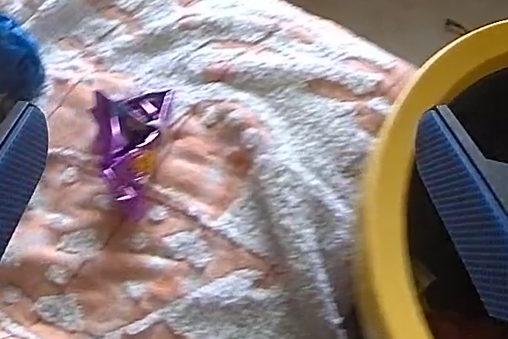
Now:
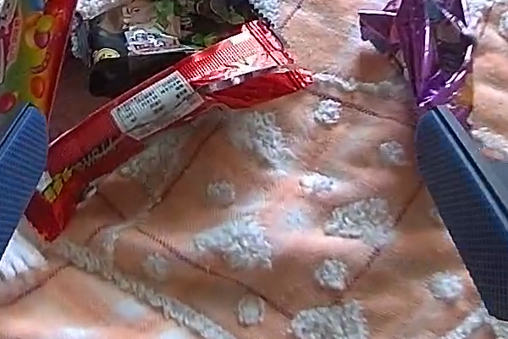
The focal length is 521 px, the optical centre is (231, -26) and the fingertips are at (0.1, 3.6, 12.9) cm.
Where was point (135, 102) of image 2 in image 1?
out of view
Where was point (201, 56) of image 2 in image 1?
out of view
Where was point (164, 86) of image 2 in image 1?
out of view
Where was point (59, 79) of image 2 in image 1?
out of view
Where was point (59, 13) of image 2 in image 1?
out of view
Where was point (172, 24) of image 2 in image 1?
out of view
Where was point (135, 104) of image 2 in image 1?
out of view
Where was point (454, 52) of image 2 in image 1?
[138, 136]
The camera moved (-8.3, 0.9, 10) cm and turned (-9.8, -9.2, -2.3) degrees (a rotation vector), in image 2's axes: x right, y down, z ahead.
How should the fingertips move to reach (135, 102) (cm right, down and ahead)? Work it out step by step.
Same point in image 1: out of view, so can't triangulate
Estimated depth ~ 16.2 cm
Right of the camera ~ -3.1 cm
Down from the camera ~ 4.1 cm
From the fingertips = (right, down, depth) - fingertips = (-3.1, 4.1, 16.2) - (0.1, 3.6, 12.9) = (-3.2, 0.5, 3.3) cm
Between the fingers? no
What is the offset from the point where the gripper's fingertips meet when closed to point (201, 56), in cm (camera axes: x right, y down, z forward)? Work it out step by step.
Same point in image 1: out of view, so can't triangulate
Estimated depth ~ 17.2 cm
Right of the camera = (x - centre x) * depth / focal length = (201 - 231) * 17.2 / 521 = -1.0 cm
Down from the camera = (y - centre y) * depth / focal length = (56 - (-26)) * 17.2 / 521 = 2.7 cm
From the fingertips = (right, down, depth) - fingertips = (-1.0, 2.7, 17.2) - (0.1, 3.6, 12.9) = (-1.1, -0.9, 4.3) cm
Between the fingers? no
